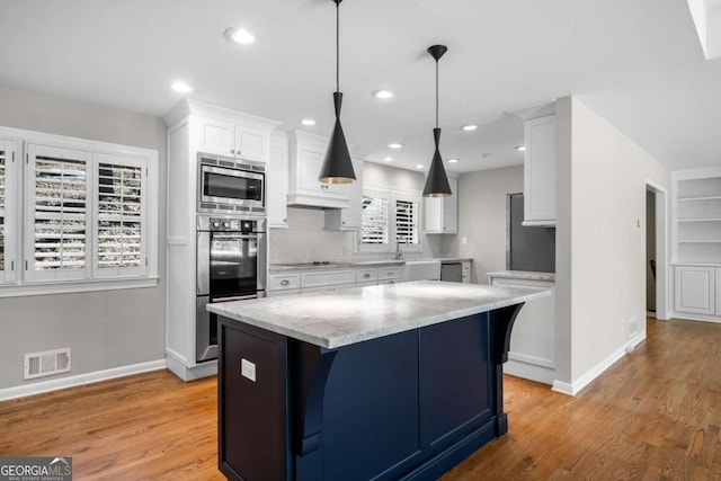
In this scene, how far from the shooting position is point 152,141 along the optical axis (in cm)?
391

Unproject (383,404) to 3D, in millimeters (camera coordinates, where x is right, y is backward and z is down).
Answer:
(110, -1961, 782)

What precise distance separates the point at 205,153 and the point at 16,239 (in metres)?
1.56

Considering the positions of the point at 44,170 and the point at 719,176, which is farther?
the point at 719,176

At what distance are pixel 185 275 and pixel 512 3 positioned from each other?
3177 mm

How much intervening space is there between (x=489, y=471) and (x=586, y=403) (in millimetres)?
1370

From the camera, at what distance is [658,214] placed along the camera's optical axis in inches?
250

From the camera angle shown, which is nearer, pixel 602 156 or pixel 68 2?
pixel 68 2

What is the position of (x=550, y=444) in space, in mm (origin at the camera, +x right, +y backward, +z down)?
(1174, -2551, 1262)

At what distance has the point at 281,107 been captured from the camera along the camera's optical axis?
3674 millimetres

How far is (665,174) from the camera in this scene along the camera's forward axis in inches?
251

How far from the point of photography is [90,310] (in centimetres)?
356

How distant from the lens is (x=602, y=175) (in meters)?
3.85

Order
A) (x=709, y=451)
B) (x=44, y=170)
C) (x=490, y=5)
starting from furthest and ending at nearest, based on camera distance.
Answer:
(x=44, y=170), (x=709, y=451), (x=490, y=5)

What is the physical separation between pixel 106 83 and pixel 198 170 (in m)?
0.91

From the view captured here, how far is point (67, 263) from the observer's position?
340cm

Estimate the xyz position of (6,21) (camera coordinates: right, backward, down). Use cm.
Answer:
(-194, -225, -119)

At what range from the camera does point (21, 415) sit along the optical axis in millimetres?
2896

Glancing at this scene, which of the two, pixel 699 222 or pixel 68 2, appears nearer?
pixel 68 2

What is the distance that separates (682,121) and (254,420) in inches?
184

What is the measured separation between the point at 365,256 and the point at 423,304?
155 inches

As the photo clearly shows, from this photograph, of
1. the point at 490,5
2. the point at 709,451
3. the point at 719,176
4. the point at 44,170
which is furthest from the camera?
the point at 719,176

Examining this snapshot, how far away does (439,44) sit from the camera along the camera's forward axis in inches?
97.7
